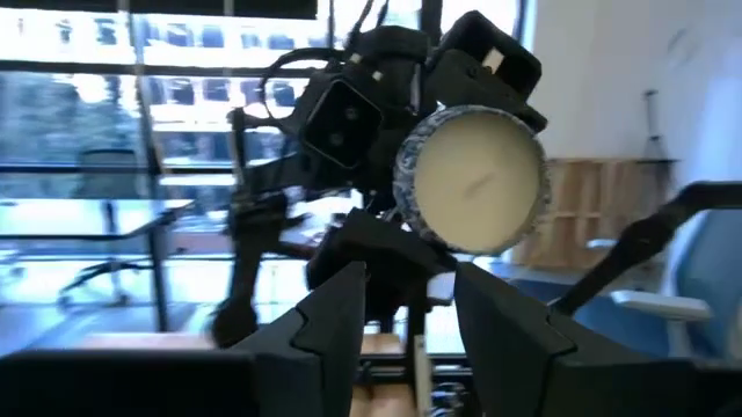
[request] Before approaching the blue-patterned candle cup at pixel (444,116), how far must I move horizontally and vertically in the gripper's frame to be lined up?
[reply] right by 1.8 cm, then up by 4.0 cm
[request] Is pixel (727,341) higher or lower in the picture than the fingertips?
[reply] lower
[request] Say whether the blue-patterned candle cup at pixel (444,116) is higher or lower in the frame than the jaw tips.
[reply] higher
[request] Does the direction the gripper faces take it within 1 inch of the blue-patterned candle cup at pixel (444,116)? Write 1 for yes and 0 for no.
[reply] 0
